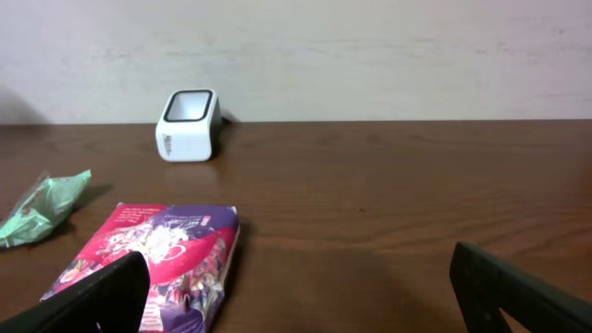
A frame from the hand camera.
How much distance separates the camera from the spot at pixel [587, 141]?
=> 49.0 cm.
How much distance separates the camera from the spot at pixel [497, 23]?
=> 49.7 cm.
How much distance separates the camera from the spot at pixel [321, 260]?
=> 30.6 cm.
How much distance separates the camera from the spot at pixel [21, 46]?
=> 58.9 cm.
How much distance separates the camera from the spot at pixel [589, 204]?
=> 35.7 cm.
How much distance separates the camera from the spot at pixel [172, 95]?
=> 52.2 cm.
